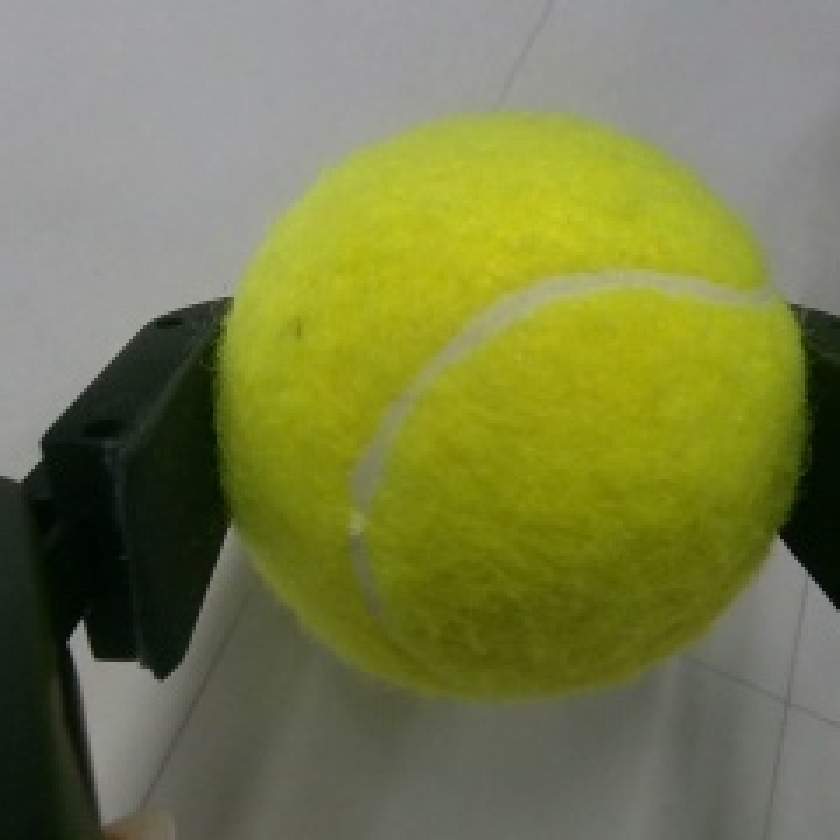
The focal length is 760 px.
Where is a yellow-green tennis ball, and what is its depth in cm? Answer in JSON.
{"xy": [512, 369], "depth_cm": 5.5}
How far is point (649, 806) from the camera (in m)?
0.122
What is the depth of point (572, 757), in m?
0.122
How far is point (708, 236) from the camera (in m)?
0.062
